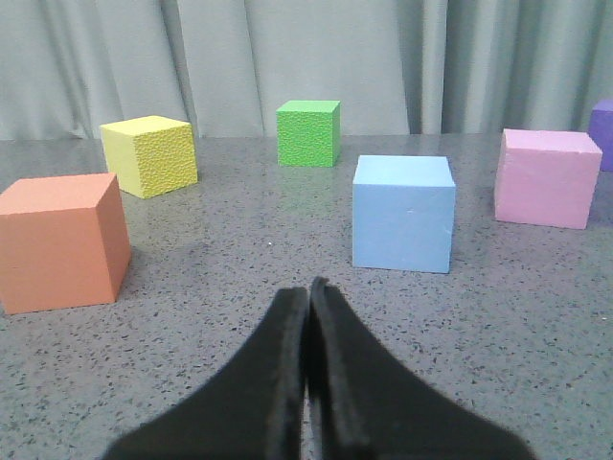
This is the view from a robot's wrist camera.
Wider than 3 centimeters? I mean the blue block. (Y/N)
Y
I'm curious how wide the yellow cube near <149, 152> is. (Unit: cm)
8.4 centimeters
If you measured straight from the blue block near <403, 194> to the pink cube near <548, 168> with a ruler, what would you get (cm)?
13.2 centimeters
